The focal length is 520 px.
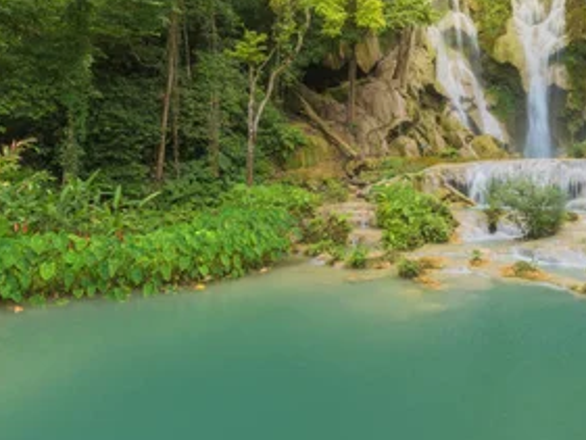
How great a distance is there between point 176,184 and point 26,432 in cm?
765

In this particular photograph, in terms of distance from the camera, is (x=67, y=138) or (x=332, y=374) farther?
(x=67, y=138)

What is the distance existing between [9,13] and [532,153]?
15.7m

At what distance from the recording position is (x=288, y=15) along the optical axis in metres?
11.5

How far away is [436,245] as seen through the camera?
356 inches

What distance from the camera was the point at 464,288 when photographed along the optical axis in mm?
6715

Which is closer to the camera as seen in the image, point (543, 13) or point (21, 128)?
point (21, 128)

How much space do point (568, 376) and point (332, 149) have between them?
12.1 m

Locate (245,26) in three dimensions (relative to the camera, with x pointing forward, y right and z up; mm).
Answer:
(14416, -1247, 5369)

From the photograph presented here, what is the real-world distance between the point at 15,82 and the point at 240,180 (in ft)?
15.5

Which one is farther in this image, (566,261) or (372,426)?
(566,261)

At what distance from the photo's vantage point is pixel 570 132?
17154 millimetres

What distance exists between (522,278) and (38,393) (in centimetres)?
546

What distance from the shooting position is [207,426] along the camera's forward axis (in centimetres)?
402

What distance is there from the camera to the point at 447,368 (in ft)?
14.8

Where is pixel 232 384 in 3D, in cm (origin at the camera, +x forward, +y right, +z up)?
(466, -41, -129)

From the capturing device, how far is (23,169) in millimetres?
10068

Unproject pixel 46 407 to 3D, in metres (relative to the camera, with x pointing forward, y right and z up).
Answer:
(4.54, -1.68, -1.30)

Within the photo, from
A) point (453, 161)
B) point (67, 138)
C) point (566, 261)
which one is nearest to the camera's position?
point (566, 261)

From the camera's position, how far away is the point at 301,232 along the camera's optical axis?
32.1 feet

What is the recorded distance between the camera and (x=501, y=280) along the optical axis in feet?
22.7

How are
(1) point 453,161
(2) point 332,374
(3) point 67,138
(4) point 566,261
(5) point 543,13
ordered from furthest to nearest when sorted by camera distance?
(5) point 543,13, (1) point 453,161, (3) point 67,138, (4) point 566,261, (2) point 332,374

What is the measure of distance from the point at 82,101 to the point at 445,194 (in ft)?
24.8
